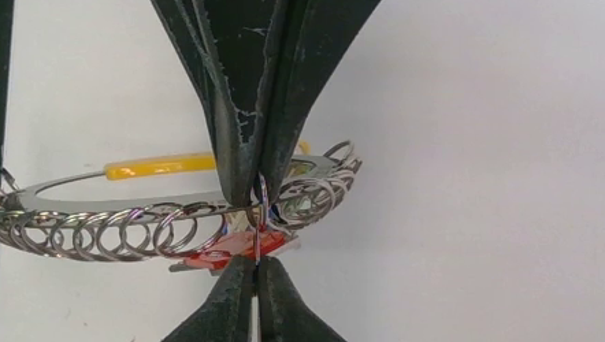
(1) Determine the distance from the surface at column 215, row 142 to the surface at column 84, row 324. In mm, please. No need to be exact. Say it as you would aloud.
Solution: One hundred eighty-one millimetres
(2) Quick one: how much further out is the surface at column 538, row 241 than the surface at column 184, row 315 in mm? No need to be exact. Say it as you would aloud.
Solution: One hundred thirty-six millimetres
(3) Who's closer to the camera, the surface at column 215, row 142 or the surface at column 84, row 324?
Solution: The surface at column 215, row 142
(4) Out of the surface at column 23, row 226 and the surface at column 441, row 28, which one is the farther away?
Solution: The surface at column 441, row 28
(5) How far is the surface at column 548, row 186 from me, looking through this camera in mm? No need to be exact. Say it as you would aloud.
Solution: Four hundred fifty-seven millimetres
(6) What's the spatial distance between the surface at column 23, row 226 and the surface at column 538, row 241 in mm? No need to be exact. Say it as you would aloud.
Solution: Three hundred eighty-five millimetres
